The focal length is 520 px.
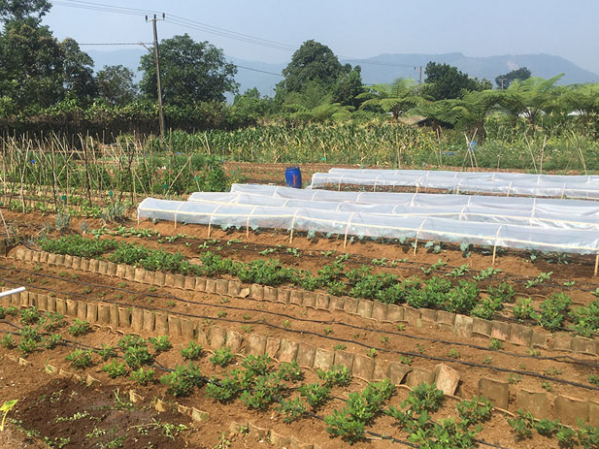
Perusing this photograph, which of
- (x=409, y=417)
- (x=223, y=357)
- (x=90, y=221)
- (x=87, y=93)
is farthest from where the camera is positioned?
(x=87, y=93)

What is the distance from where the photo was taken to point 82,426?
3641mm

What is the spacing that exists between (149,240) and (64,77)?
22565mm

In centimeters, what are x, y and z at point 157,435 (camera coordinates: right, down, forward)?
(-97, 144, 353)

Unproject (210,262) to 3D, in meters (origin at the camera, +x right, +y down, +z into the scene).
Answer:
(-1.09, 0.46, 6.29)

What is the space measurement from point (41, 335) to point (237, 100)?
29541 millimetres

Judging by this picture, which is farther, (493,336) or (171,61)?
(171,61)

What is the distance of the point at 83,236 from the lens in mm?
7836

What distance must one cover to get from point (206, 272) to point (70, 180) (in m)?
7.21

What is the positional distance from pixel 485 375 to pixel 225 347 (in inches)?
81.5

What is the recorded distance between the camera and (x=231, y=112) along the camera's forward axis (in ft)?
95.4

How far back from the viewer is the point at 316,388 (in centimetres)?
371

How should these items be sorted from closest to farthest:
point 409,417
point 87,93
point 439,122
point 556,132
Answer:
point 409,417 < point 556,132 < point 439,122 < point 87,93

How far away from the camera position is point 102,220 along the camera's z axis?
892 cm

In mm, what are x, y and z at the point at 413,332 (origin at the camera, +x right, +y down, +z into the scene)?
(1023, 975, 4816)

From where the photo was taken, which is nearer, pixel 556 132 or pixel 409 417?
pixel 409 417

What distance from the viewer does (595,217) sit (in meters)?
7.16

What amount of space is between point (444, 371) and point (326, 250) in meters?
3.51

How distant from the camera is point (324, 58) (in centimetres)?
4518

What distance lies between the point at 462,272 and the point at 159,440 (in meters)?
3.89

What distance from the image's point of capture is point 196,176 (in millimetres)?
11929

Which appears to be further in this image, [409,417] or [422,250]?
[422,250]

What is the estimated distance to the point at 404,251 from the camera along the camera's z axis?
7027 mm
